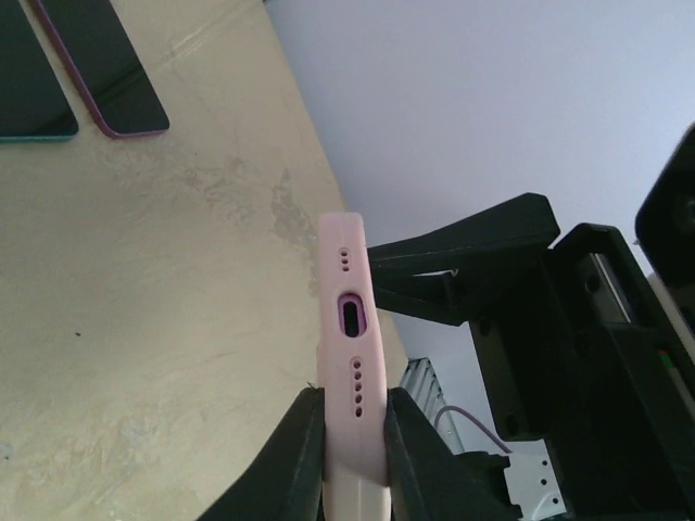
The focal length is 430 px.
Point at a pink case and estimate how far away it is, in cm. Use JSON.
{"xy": [351, 360], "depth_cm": 8.3}
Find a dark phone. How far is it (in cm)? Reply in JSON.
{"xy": [88, 35], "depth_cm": 31.9}
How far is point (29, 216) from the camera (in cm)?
24.6
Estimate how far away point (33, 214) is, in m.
0.25
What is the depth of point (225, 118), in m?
0.47
